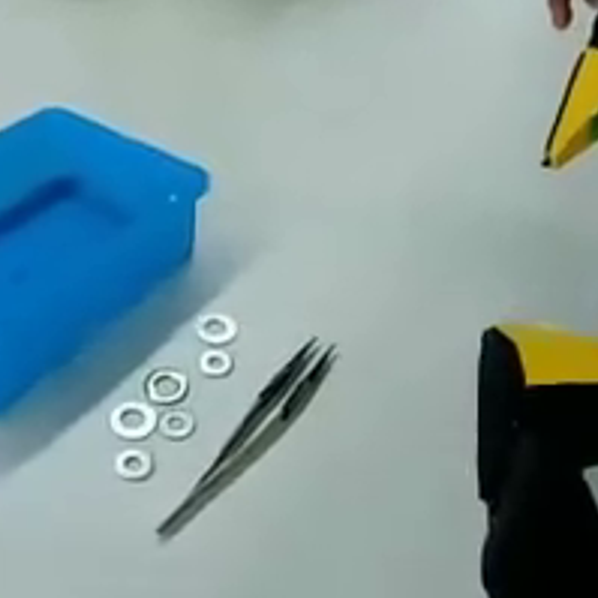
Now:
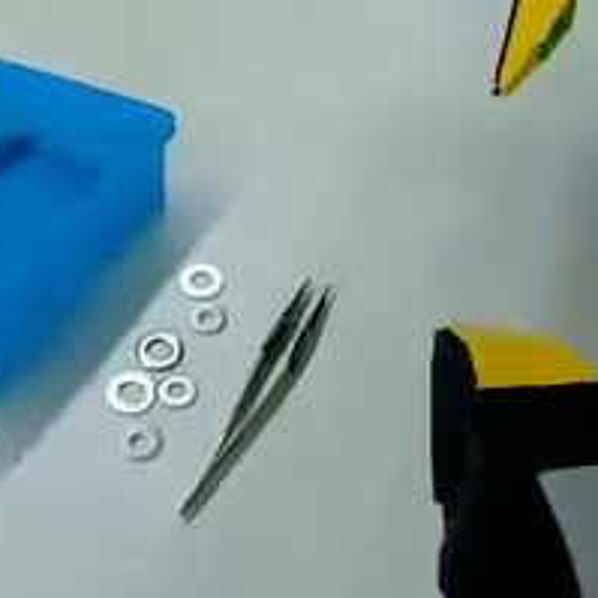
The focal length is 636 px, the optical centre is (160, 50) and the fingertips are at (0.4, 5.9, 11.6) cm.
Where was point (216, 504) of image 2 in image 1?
[195, 527]
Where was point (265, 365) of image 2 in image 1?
[261, 410]
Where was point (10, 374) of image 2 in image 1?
[26, 389]
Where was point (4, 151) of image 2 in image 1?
[49, 190]
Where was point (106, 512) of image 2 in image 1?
[100, 524]
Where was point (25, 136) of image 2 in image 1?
[70, 179]
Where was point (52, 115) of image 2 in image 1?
[97, 163]
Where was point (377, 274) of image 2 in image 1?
[384, 340]
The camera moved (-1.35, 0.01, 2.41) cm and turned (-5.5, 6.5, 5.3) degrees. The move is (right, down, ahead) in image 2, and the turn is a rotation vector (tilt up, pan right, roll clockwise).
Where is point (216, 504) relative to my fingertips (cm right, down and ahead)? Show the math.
Match in image 1: (195, 527)
Lens distortion: too large to triangulate
Estimated depth ~ 17.9 cm
Right of the camera ~ 1.9 cm
Down from the camera ~ 15.8 cm
From the fingertips = (right, down, depth) - fingertips = (1.9, 15.8, 17.9) - (0.4, 5.9, 11.6) = (1.5, 9.9, 6.3) cm
Between the fingers? no
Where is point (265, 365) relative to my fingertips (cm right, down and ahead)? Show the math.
Match in image 1: (261, 410)
Lens distortion: too large to triangulate
Estimated depth ~ 23.2 cm
Right of the camera ~ 4.3 cm
Down from the camera ~ 12.7 cm
From the fingertips = (right, down, depth) - fingertips = (4.3, 12.7, 23.2) - (0.4, 5.9, 11.6) = (3.9, 6.8, 11.6) cm
Between the fingers? no
